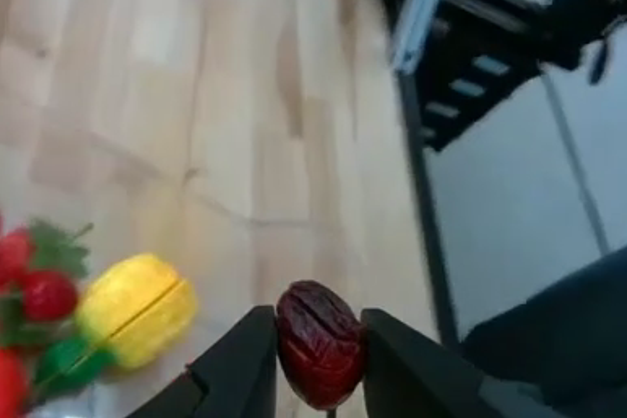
sideways offset the yellow fruit at x=137, y=306 vs gripper
[centimeters] Use signs: + is right.
-7.1
How far is the dark red cherry at x=319, y=343 from the end of the gripper fingers, in centimeters?
1.5
Please estimate how far the yellow fruit at x=137, y=306 lies ahead of the gripper tips along its pointing axis. [centimeters]
11.7
